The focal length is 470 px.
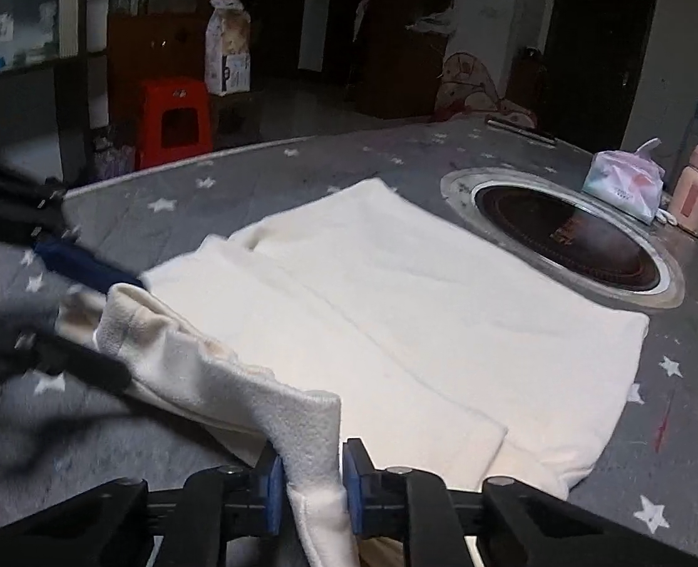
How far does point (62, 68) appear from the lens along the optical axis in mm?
1445

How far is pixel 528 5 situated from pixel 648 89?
1425 millimetres

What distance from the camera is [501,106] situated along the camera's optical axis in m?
3.652

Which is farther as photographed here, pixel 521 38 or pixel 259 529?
pixel 521 38

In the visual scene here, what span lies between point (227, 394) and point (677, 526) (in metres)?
0.238

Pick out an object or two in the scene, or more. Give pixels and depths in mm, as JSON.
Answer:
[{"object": "cream knit garment", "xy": [413, 303], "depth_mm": 296}]

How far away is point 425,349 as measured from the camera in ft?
0.847

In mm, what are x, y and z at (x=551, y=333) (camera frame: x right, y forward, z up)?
(137, 293, -31)

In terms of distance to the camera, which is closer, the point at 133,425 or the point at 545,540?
the point at 545,540

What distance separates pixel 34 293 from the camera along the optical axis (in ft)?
0.841

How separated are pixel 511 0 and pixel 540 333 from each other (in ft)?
14.125

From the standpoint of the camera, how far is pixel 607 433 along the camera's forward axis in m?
0.218

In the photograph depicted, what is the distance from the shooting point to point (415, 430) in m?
0.192

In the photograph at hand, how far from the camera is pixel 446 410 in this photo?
0.656ft

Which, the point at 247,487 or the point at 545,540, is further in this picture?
the point at 247,487

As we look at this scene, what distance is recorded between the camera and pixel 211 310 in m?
0.243

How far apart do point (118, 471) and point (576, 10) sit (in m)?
5.225

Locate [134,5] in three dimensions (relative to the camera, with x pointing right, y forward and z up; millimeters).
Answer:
(-1006, 1821, 1414)
